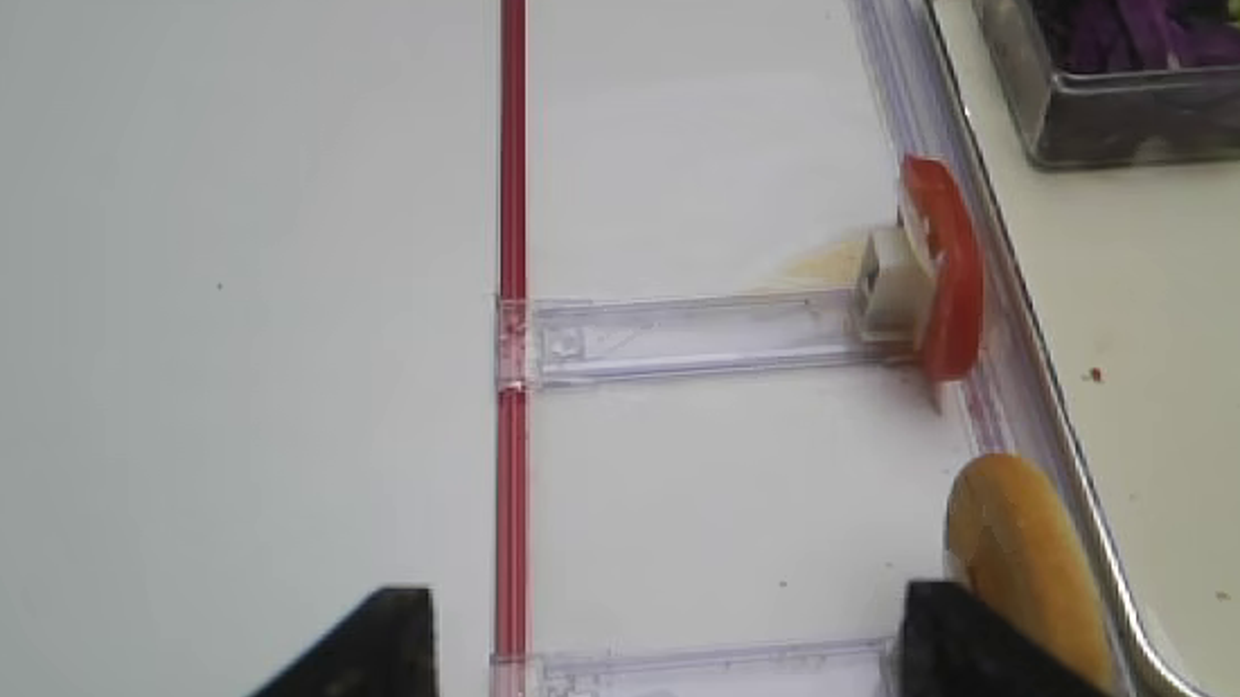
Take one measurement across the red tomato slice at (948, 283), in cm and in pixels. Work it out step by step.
Real size ≈ 7.6 cm
Edge pixels: (936, 160), (958, 378)
Size in pixels = sqrt((958 - 936)^2 + (378 - 160)^2) = 219 px
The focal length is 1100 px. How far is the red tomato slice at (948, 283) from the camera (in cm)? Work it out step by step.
Distance from the camera = focal length * real size / size in pixels = 1100 * 7.6 / 219 = 38.2 cm
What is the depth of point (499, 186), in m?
0.46
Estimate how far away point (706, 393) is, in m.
0.40
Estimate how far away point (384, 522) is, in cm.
36.9
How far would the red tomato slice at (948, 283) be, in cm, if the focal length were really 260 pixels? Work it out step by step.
Distance from the camera = focal length * real size / size in pixels = 260 * 7.6 / 219 = 9.0 cm
